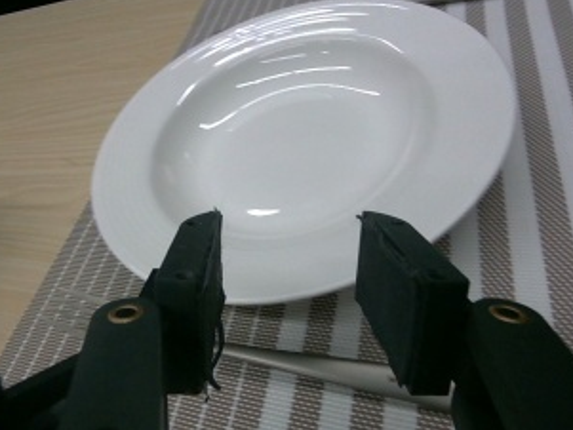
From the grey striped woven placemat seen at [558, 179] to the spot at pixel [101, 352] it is 206 mm.
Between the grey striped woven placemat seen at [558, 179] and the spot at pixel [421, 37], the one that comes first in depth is the grey striped woven placemat seen at [558, 179].
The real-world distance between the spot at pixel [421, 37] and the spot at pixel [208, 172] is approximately 139 mm.
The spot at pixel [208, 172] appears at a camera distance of 244 mm.
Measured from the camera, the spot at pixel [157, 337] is 62 mm away.
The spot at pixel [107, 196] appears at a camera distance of 209 mm.
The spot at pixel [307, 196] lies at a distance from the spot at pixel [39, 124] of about 274 mm.
